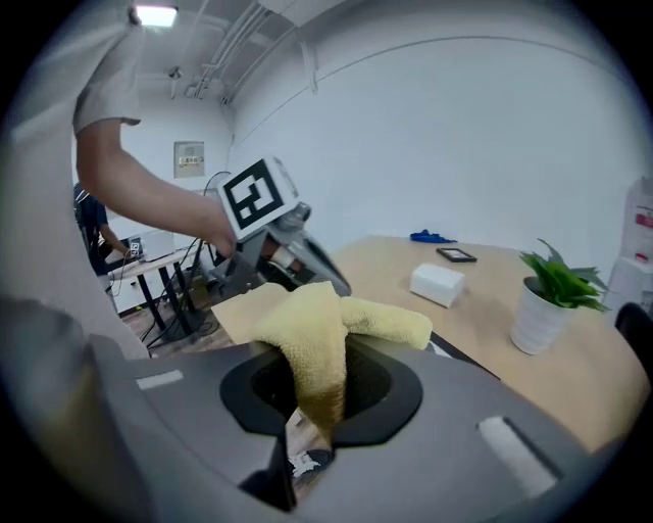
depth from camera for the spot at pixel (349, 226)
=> 1.165 m.
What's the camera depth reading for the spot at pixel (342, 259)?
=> 0.610 m.
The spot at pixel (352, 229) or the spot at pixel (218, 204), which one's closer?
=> The spot at pixel (218, 204).
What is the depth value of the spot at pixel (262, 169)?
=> 0.123 m.
